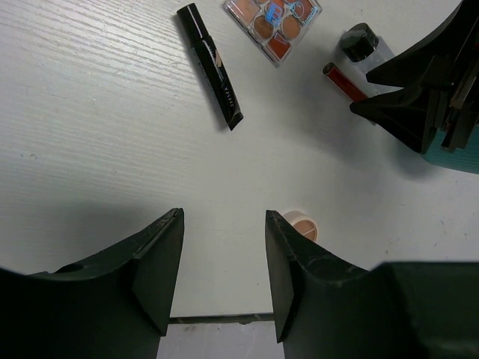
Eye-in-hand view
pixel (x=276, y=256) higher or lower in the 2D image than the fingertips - lower
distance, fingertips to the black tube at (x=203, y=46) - 5.6 inches
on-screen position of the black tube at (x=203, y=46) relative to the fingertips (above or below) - above
